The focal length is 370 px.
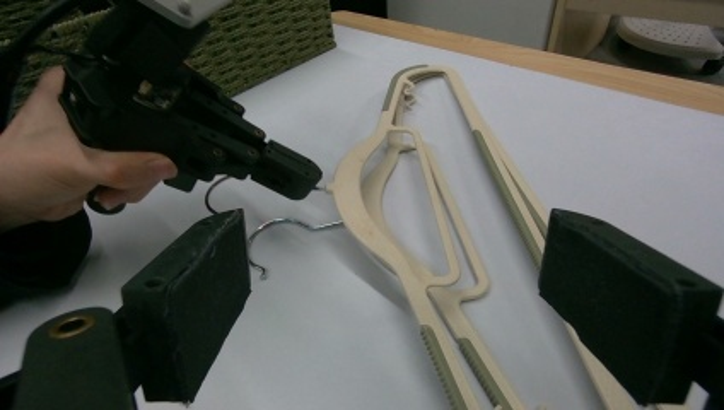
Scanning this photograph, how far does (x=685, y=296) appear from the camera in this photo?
0.063 meters

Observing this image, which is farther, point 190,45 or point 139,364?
point 190,45

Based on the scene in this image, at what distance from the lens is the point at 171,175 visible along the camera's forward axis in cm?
21.4

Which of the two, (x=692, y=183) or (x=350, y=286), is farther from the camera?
(x=692, y=183)

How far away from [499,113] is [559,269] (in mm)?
280

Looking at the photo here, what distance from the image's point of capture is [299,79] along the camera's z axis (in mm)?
447

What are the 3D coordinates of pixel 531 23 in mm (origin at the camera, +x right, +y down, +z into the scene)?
(617, -656, 1332)

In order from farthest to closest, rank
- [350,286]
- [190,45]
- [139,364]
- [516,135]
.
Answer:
[516,135] → [350,286] → [190,45] → [139,364]

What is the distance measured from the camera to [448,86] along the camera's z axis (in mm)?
390

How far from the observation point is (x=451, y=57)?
43.6cm

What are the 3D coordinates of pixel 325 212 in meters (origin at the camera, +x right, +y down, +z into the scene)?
(-0.027, 0.006, 0.278)

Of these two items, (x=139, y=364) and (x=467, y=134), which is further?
(x=467, y=134)

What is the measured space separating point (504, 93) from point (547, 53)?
0.485 ft

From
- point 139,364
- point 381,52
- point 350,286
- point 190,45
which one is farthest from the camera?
point 381,52

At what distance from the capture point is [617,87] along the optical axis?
15.12 inches

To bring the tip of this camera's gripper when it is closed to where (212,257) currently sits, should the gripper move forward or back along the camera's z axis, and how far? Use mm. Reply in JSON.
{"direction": "back", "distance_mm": 35}

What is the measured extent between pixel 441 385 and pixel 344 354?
5.2 cm

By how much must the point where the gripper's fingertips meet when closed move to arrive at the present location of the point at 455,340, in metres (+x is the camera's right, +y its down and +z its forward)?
(0.041, 0.066, 0.085)

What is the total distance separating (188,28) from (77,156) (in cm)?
9.2

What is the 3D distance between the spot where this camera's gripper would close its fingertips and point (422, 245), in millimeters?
137

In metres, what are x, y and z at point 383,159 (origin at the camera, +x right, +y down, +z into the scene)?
(0.019, -0.038, 0.313)

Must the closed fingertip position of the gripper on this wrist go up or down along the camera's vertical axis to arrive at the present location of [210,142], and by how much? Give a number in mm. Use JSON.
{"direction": "up", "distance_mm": 42}

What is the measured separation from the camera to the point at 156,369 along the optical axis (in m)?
0.066

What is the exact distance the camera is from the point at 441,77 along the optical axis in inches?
15.95

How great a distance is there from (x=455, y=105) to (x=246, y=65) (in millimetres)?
242

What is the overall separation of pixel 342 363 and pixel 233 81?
0.351 metres

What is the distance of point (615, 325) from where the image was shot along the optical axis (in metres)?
0.077
